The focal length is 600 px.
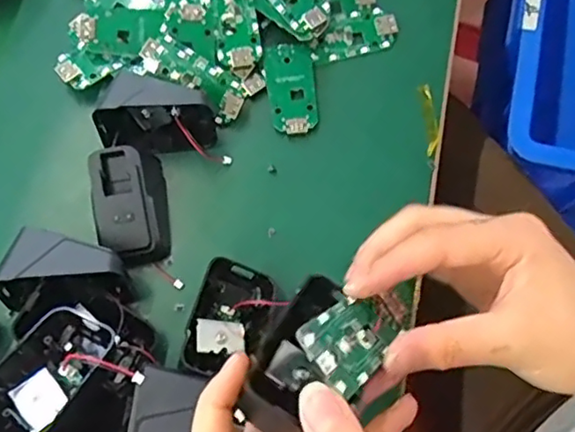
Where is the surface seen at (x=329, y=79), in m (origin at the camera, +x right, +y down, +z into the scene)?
(0.028, -0.090, 0.394)

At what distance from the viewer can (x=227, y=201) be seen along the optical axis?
37.0 cm

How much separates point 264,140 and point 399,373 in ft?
0.608

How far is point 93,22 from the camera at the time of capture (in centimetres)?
37.8

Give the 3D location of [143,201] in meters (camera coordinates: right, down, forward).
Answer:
(-0.083, -0.008, 0.343)

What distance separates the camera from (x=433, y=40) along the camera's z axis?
1.325 ft

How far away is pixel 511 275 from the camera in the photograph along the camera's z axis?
0.257 m

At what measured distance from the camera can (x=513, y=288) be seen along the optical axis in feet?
0.834

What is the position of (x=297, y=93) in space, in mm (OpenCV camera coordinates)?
(6, -80, 387)

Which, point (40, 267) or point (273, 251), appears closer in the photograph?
point (40, 267)

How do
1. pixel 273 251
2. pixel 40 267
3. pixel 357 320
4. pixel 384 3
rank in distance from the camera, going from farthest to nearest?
1. pixel 384 3
2. pixel 273 251
3. pixel 40 267
4. pixel 357 320

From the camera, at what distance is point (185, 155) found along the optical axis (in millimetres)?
377

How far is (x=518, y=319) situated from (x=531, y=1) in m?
0.403

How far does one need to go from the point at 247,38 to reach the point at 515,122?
261mm

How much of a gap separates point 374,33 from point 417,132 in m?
0.077

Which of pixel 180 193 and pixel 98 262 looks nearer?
pixel 98 262

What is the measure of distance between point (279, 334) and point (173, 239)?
0.142 meters

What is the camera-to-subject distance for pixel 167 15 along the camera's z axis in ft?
1.245

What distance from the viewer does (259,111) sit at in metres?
0.386

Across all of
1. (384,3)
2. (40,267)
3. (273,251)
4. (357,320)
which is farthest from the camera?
(384,3)

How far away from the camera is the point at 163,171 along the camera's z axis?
14.79 inches

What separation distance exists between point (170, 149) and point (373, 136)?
0.131m

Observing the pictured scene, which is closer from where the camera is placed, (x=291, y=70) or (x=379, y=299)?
(x=379, y=299)
